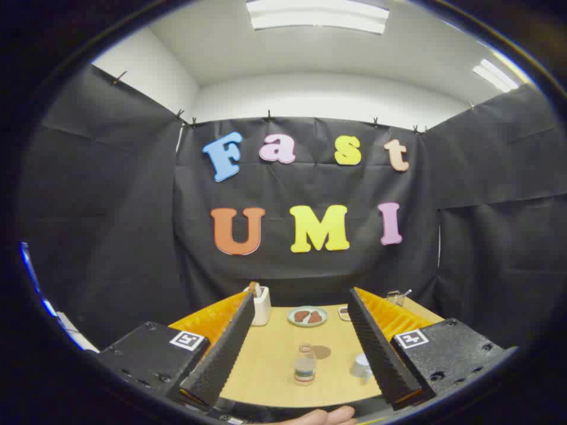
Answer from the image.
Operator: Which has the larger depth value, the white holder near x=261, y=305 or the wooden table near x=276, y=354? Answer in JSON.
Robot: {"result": "white holder"}
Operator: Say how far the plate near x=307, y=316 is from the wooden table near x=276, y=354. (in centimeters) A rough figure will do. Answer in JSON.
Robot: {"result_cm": 33}
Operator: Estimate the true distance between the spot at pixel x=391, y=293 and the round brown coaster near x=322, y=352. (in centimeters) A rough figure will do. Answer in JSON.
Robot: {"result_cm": 55}
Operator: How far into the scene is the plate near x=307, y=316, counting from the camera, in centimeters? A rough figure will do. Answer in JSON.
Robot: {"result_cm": 81}
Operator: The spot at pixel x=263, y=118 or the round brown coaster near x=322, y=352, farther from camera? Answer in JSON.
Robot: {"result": "spot at pixel x=263, y=118"}
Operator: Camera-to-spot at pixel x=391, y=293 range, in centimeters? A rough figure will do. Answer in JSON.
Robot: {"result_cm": 83}
